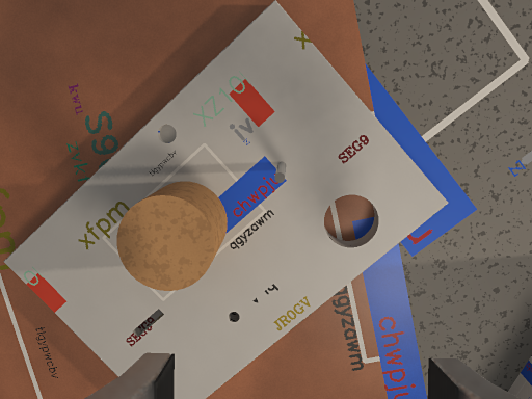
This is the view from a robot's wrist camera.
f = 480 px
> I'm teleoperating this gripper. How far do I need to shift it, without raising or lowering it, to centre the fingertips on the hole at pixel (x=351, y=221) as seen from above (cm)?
4.3
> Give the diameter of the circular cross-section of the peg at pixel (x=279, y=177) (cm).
0.4
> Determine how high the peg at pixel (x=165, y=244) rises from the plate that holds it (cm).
4.3
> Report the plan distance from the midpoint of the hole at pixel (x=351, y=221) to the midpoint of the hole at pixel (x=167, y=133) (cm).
10.6
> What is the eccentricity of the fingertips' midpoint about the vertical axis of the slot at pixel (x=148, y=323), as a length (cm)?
8.7
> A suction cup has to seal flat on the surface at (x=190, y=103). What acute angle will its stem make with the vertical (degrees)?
0
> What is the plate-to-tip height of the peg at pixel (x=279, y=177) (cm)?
4.4
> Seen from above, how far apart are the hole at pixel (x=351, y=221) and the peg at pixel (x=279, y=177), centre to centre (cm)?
4.7
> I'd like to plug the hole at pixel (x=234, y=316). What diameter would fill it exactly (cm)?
0.6
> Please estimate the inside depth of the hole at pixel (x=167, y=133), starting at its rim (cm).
0.4
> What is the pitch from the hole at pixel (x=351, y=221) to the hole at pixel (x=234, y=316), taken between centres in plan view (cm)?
8.3
